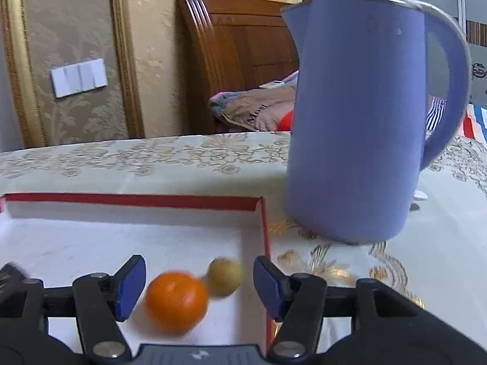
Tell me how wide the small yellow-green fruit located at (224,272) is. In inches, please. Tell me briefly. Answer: It's about 1.1 inches across.
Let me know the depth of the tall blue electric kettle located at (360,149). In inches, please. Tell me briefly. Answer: Roughly 9.5 inches.
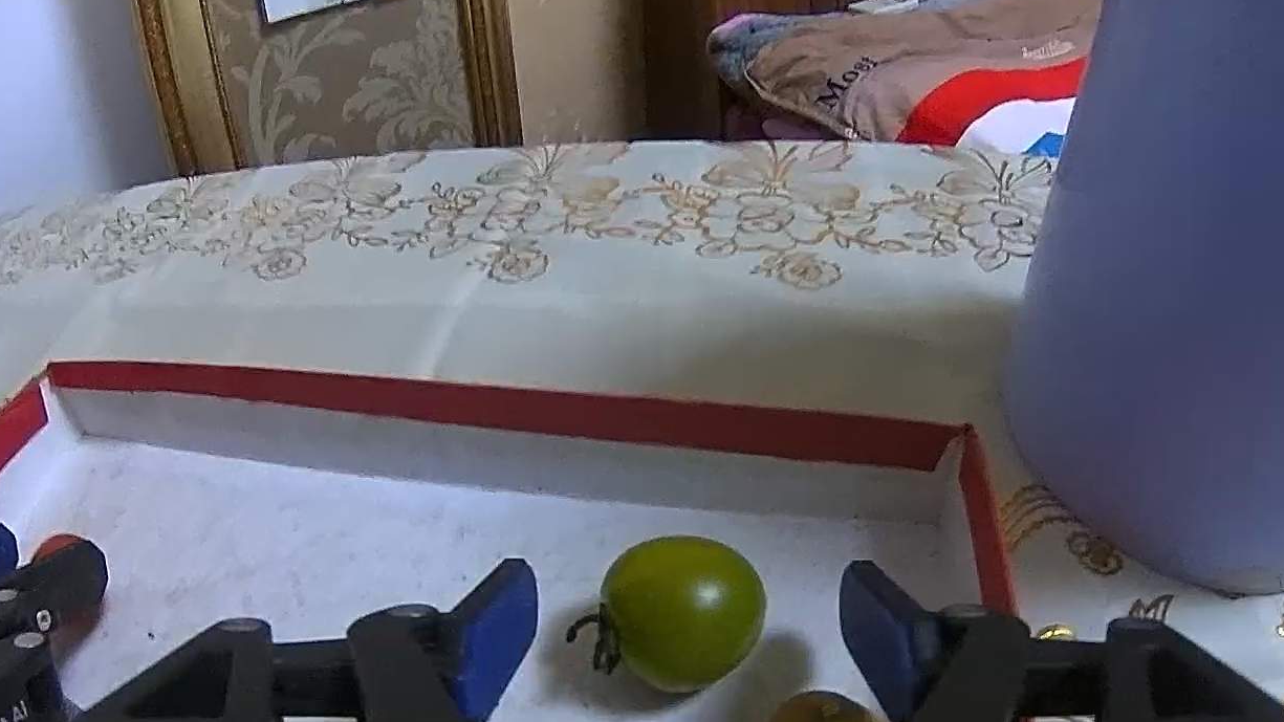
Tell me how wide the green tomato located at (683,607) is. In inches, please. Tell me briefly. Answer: It's about 1.4 inches across.
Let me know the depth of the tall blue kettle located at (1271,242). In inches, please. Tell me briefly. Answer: Roughly 5.7 inches.
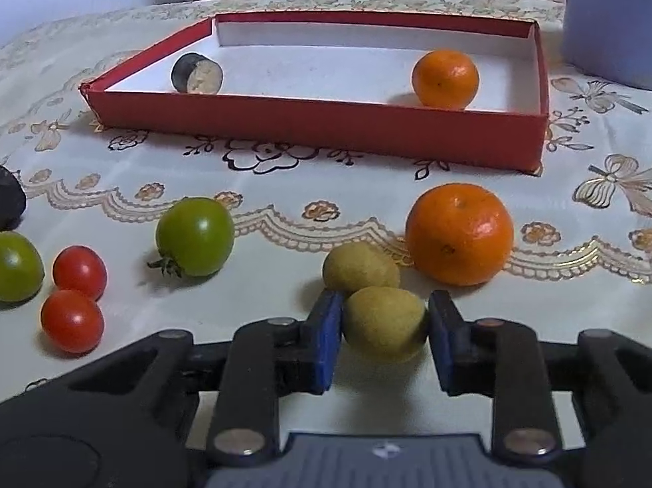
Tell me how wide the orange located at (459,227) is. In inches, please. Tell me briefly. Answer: It's about 1.7 inches across.
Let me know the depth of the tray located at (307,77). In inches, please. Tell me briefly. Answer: Roughly 15.7 inches.
